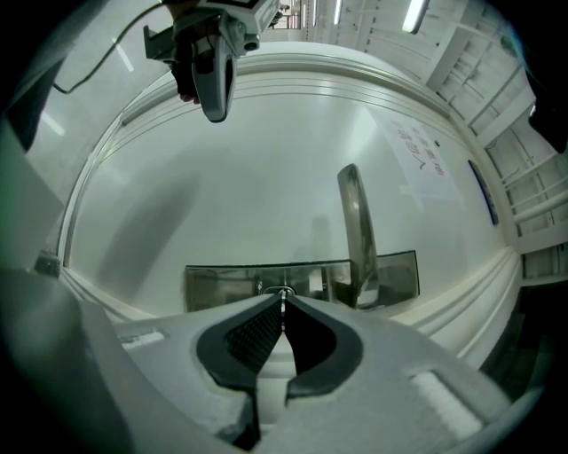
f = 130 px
(1) How far is the lock plate near column 222, row 285 from where the picture was taken? A rough figure will do. Tell me briefly.
Solution: Its depth is about 6 inches.
(2) Locate the door with one point.
Solution: column 222, row 176
